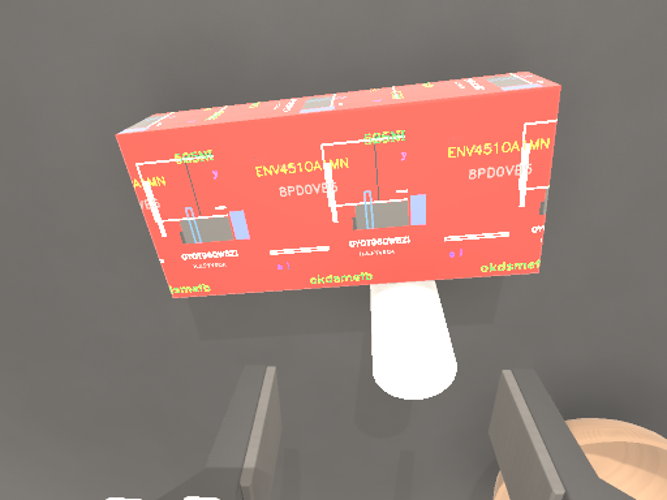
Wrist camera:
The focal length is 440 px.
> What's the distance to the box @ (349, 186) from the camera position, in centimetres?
Roughly 16.5 centimetres.
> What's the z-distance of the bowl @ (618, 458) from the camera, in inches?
Looks like 10.8 inches.
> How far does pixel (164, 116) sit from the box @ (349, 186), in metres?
I'd say 0.084 metres.
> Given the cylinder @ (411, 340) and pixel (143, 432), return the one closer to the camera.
The cylinder @ (411, 340), by the look of it.
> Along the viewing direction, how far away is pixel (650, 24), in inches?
About 6.5 inches from the camera.
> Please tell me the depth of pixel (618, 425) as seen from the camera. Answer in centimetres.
Depth: 23.4 centimetres.
